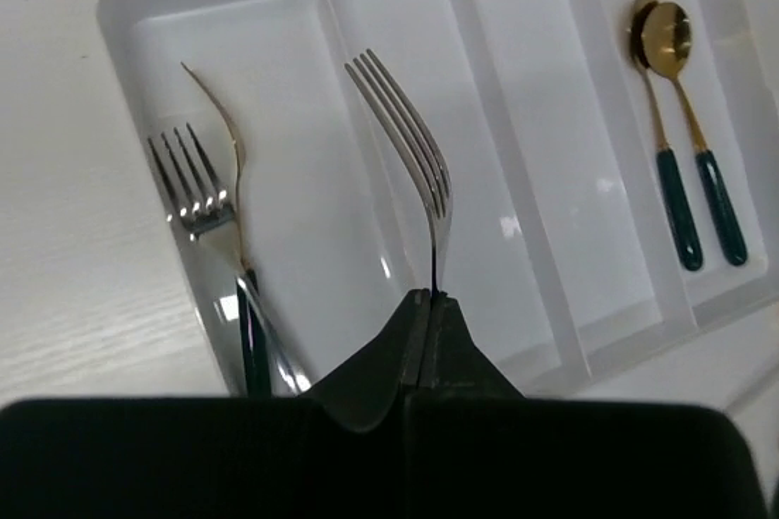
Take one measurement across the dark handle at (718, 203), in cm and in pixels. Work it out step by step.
True span ≈ 8.1 cm
Edge pixels: (702, 153), (739, 264)
Span in pixels = √((739 − 702)² + (264 − 153)²) = 117 px
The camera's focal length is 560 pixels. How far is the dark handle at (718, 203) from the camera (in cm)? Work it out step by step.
Distance = focal length × true span ÷ span in pixels = 560 × 8.1 ÷ 117 = 38.8 cm
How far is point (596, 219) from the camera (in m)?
0.357
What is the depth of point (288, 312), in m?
0.303
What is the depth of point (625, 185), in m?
0.363
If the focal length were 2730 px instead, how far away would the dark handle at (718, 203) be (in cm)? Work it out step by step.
Distance = focal length × true span ÷ span in pixels = 2730 × 8.1 ÷ 117 = 189.0 cm
